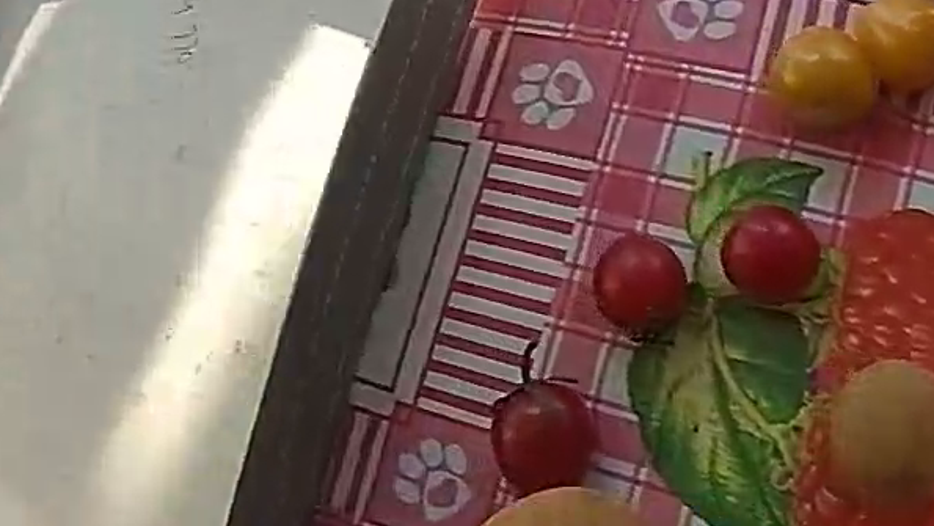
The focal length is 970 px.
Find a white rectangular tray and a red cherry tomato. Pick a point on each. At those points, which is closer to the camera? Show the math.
White rectangular tray: at (107, 239), depth ≈ 25.4 cm
Red cherry tomato: at (639, 281), depth ≈ 19.7 cm
Compare the depths: 19.7 < 25.4
Answer: red cherry tomato
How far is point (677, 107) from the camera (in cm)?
21.5
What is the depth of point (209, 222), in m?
0.243
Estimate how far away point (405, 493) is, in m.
0.222
